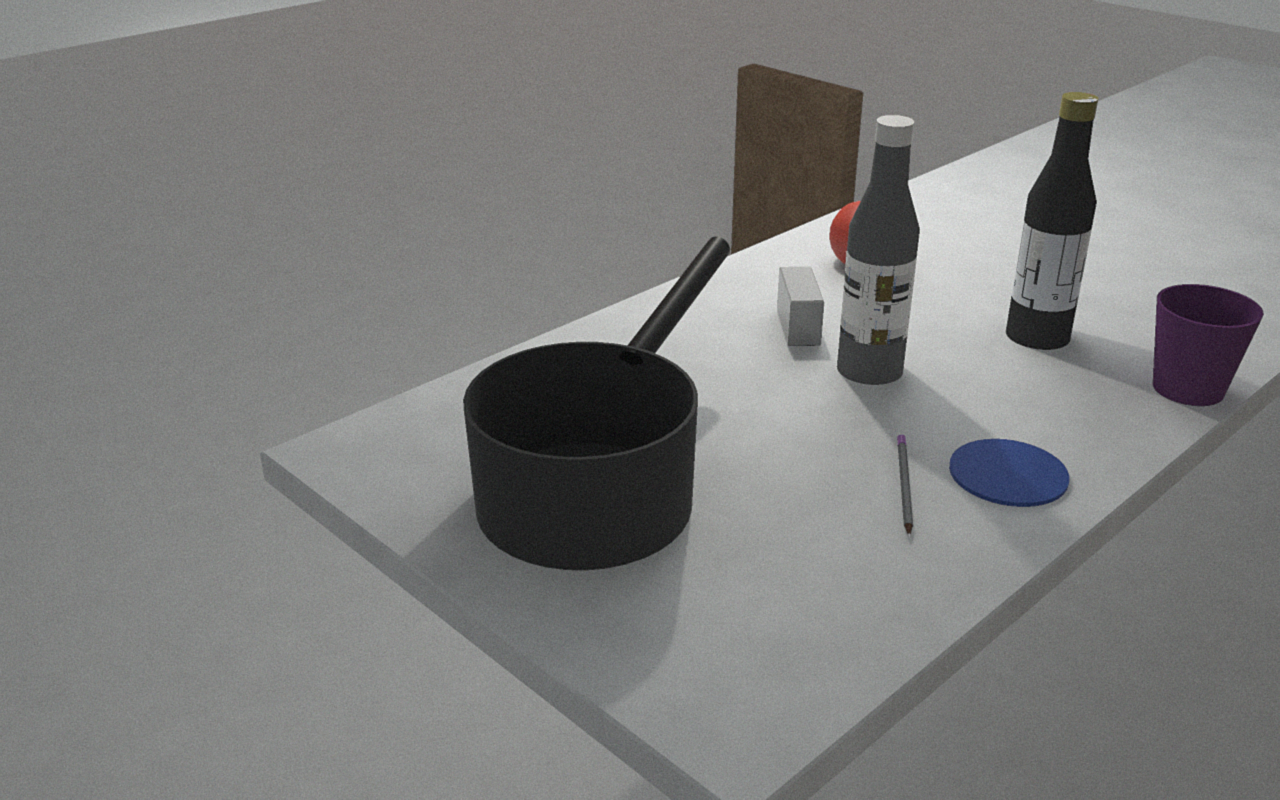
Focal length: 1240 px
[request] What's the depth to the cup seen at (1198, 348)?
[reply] 1.037 metres
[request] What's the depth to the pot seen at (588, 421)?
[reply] 1.004 metres
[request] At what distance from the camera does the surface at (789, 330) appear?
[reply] 1.159 metres
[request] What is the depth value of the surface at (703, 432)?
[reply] 1.036 metres
